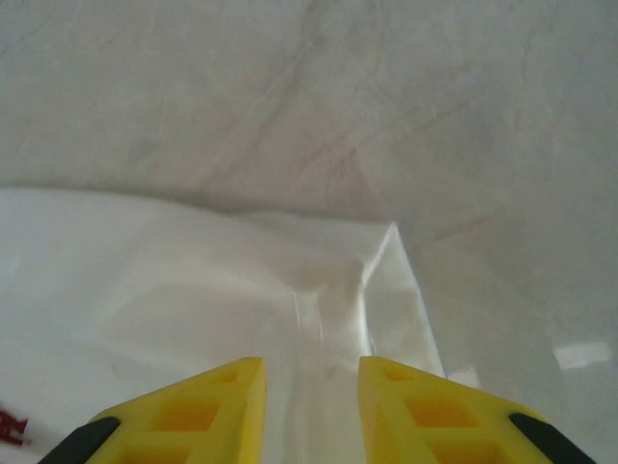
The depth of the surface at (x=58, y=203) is 5.3 inches.
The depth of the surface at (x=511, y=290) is 3.8 inches.
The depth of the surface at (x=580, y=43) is 3.1 inches.
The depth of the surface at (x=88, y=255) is 5.4 inches.
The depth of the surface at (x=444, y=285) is 4.0 inches.
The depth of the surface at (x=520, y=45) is 3.2 inches.
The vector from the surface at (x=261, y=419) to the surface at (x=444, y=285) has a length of 2.3 inches.
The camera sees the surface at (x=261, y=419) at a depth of 3.5 inches.
